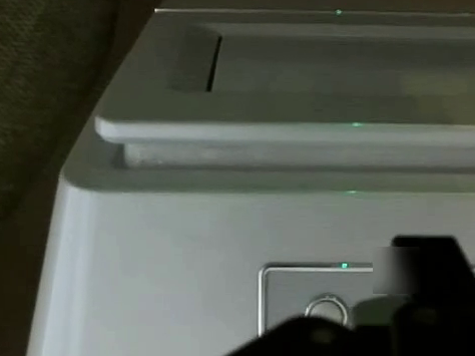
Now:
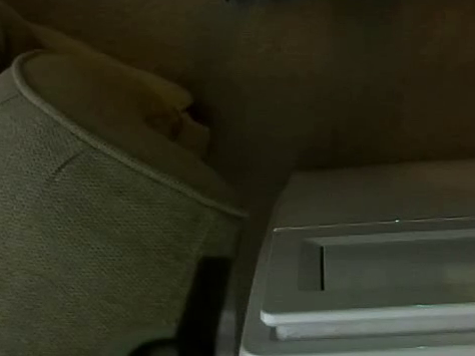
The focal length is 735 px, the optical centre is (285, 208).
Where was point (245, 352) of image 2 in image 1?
[66, 183]
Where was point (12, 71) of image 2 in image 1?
out of view
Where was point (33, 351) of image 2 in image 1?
out of view
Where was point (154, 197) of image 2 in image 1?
out of view
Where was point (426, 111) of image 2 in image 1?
out of view
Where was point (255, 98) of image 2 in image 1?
out of view
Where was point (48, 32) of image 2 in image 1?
out of view
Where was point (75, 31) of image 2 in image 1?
out of view
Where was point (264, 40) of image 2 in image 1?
out of view
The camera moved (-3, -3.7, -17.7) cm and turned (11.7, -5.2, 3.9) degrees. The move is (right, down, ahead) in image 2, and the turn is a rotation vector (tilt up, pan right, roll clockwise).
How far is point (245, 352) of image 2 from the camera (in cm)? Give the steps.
Same point in image 1: (66, 183)
Lens distortion: small
With the camera's turn undone = (66, 183) rotated by (-11.7, 5.2, -3.9) degrees = (138, 346)
Parallax in x = 138 − 245 = -107 px
Pixels from centre = 138 − 285 = -147 px
Depth = (focal length × move right − pixels from centre × move ahead) / parallax = (735 × (-3) − (-147) × (-17.7)) / (-107) = (-2205 − 2601.9) / (-107) = -4806.9 / (-107) = 44.9 cm
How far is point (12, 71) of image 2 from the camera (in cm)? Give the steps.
Same point in image 1: out of view, so can't triangulate
Estimated depth ≈ 63.1 cm
